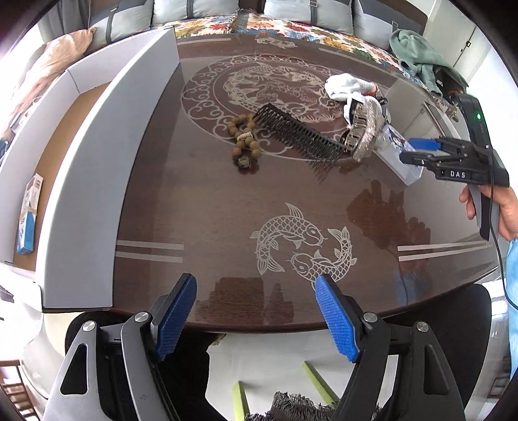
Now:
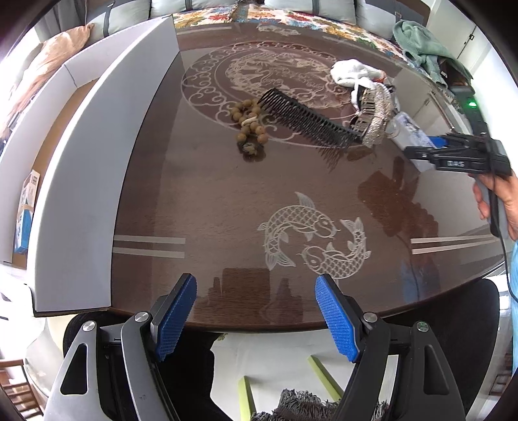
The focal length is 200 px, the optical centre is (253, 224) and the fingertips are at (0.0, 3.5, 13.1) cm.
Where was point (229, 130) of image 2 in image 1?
[226, 144]
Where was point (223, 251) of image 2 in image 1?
[219, 257]
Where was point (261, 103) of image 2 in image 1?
[256, 118]
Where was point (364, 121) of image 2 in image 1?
[355, 136]
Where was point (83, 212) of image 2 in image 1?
[90, 218]
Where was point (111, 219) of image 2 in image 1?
[114, 224]
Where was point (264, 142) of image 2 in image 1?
[257, 156]
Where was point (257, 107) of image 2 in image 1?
[252, 122]
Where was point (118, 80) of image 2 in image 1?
[124, 92]
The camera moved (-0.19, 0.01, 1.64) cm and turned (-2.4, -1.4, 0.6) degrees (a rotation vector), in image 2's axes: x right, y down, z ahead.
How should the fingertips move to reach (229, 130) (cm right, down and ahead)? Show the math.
Match in image 1: (226, 144)
Lens distortion: small
Corrected for the turn = (226, 144) rotated by (2.4, 1.4, -0.6) degrees = (230, 135)
Parallax in y = 135 - 130 = 5 px, too small to triangulate
Estimated depth ~ 21.5 cm
Right of the camera ~ -2.8 cm
Down from the camera ~ -11.1 cm
From the fingertips = (right, down, depth) - fingertips = (-2.8, -11.1, 21.5) - (0.0, 3.5, 13.1) = (-2.8, -14.6, 8.4) cm
Between the fingers? no
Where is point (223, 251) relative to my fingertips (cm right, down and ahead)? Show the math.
Match in image 1: (219, 257)
Lens distortion: small
Corrected for the turn = (219, 257) rotated by (2.4, 1.4, -0.6) degrees = (224, 249)
Parallax in y = 249 - 251 = -2 px, too small to triangulate
Estimated depth ~ 17.7 cm
Right of the camera = (x - centre x) * depth / focal length = (223 - 253) * 17.7 / 200 = -2.7 cm
Down from the camera = (y - centre y) * depth / focal length = (251 - 224) * 17.7 / 200 = 2.4 cm
From the fingertips = (right, down, depth) - fingertips = (-2.7, 2.4, 17.7) - (0.0, 3.5, 13.1) = (-2.7, -1.1, 4.6) cm
Between the fingers? no
